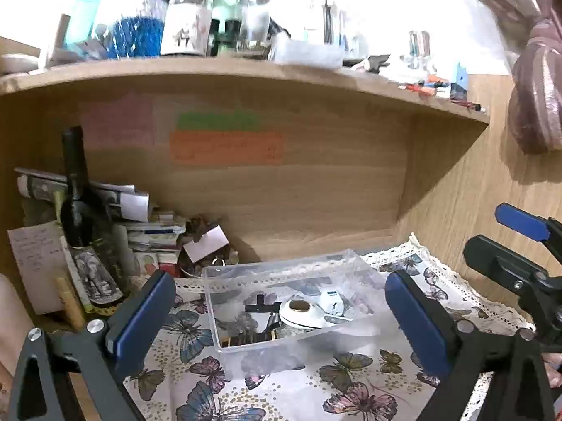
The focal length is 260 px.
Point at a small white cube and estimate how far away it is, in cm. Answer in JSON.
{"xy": [332, 301], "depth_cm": 35.4}
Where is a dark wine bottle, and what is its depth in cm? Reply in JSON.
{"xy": [80, 218], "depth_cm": 22.3}
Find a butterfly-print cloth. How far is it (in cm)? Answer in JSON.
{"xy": [281, 409], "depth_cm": 21.4}
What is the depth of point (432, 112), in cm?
36.5
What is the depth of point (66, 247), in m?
0.25
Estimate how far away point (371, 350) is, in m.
0.30
